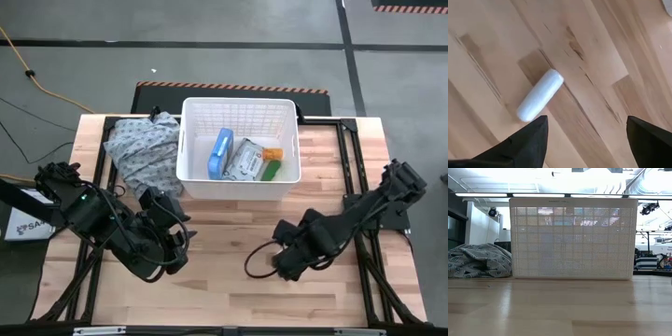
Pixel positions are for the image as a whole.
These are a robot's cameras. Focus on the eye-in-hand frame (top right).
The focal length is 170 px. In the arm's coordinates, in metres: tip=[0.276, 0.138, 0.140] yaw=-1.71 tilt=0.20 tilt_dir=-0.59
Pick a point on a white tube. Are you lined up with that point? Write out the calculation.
White tube: at (539, 95)
Spot straight below the gripper: (572, 86)
Offset right in the picture ≈ -0.045 m
Offset up in the picture ≈ -0.009 m
Picture right, in the arm's axes = (cos(yaw), sin(yaw)) = (cos(-1.71), sin(-1.71)) = (-0.139, -0.990)
Picture up, in the arm's axes = (-sin(yaw), cos(yaw)) = (0.990, -0.139)
Move = offset right × picture right + offset up × picture up = -0.045 × (-0.139, -0.990) + (-0.009) × (0.990, -0.139) = (-0.003, 0.046) m
New position = tip + move = (0.276, 0.138) + (-0.003, 0.046) = (0.273, 0.184) m
Length of the move = √((-0.003)² + 0.046²) = 0.046 m
Lined up (within 0.02 m)? 0.046 ≥ 0.02, so no
